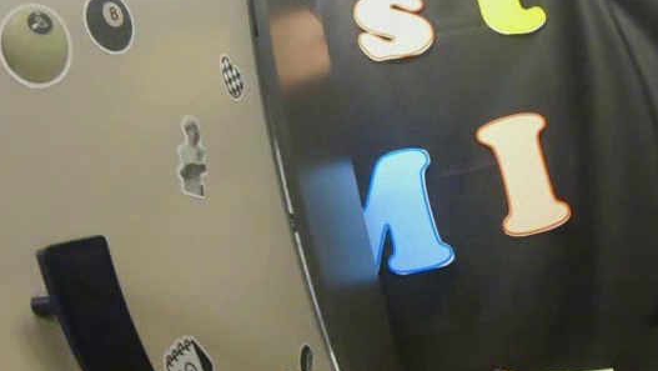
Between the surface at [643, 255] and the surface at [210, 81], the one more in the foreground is the surface at [210, 81].
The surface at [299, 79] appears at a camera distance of 45.1 centimeters.
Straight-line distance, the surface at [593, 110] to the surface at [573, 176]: 20.4 centimeters.
